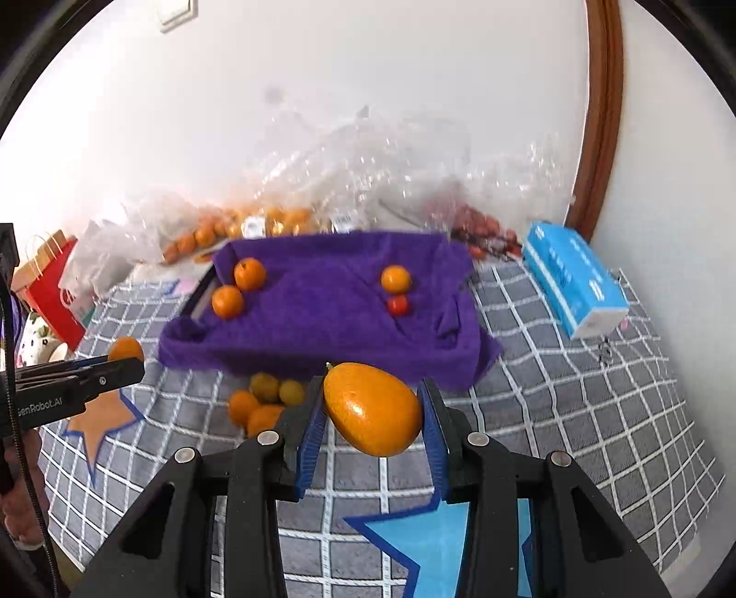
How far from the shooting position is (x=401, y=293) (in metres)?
0.33

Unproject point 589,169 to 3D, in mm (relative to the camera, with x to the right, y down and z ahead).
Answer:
(435, -291, 392)

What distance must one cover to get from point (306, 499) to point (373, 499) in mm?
52

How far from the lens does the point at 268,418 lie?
201 millimetres

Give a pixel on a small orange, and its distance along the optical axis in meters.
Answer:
(395,278), 0.318 meters

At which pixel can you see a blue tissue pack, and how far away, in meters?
(575,281), 0.255 meters

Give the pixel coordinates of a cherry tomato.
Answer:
(398, 305)

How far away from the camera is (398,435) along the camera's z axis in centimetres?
9.0

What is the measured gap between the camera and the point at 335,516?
168 mm

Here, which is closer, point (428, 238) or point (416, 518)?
point (416, 518)

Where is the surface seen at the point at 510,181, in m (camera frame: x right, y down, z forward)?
(0.226, -0.217, 0.395)

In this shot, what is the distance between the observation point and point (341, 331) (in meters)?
0.30

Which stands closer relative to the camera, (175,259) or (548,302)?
(548,302)

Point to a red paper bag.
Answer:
[50,290]

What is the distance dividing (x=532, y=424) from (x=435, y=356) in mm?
109

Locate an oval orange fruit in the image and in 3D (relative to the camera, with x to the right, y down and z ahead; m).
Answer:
[372, 414], at (0.000, 0.034, 0.092)

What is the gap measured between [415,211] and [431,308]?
0.493 ft

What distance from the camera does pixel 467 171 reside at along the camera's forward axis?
444 mm

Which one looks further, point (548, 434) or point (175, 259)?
point (175, 259)

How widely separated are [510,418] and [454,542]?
0.376 feet

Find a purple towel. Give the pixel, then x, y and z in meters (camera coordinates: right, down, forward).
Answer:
(322,327), at (-0.056, 0.015, 0.303)

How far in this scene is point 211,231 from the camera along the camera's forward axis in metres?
0.46

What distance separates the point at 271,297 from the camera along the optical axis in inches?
13.36
